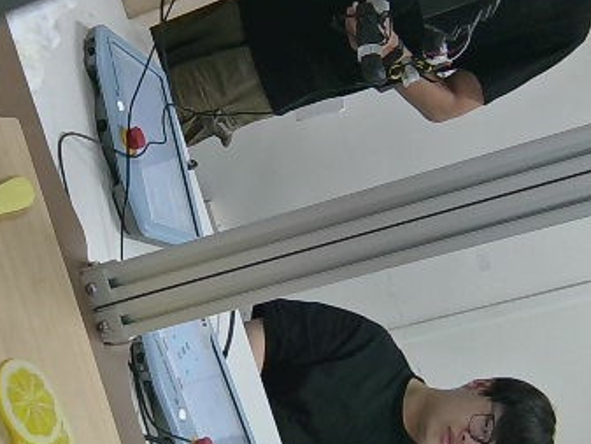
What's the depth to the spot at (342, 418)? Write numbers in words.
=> one hundred fifty-nine centimetres
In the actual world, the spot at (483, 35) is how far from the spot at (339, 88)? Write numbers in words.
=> twenty-nine centimetres
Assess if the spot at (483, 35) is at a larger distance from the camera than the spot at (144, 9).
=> yes
